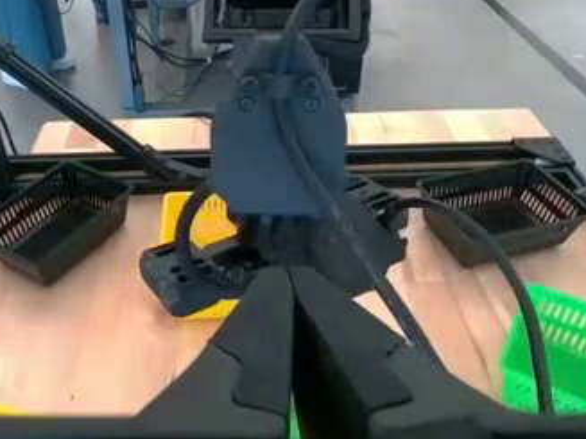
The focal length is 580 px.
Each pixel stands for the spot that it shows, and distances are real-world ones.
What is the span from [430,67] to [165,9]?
1340 mm

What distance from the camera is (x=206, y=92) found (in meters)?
2.399

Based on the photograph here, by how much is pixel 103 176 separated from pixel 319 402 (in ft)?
2.209

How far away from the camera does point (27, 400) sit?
1.660 feet

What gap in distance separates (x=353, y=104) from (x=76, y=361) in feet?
7.448

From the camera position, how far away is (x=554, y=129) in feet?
8.306

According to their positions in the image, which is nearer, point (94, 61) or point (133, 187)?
point (133, 187)

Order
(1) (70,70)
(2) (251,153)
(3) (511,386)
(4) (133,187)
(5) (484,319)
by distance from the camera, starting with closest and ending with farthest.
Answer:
(2) (251,153), (3) (511,386), (5) (484,319), (4) (133,187), (1) (70,70)

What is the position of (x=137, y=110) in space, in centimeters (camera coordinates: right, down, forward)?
(-62.2, -43.4, 225.1)

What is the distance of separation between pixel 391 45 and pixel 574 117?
1017 millimetres

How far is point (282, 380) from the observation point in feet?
0.223

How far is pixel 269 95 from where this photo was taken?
0.852ft

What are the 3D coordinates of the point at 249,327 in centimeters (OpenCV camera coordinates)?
(-0.6, 1.5, 8.2)

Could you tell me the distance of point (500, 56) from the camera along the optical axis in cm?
310.3

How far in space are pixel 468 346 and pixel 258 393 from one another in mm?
549

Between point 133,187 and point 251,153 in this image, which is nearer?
point 251,153

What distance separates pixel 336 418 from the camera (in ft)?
0.243

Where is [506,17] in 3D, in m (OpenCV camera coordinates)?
(1.232, -1.185, 3.508)

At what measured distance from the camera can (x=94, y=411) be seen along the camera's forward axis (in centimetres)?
50.2

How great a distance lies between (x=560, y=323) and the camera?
0.563m

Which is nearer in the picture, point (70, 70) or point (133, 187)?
point (133, 187)

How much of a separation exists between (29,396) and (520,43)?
10.718ft

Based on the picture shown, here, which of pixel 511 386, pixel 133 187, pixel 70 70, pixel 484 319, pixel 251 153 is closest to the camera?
pixel 251 153
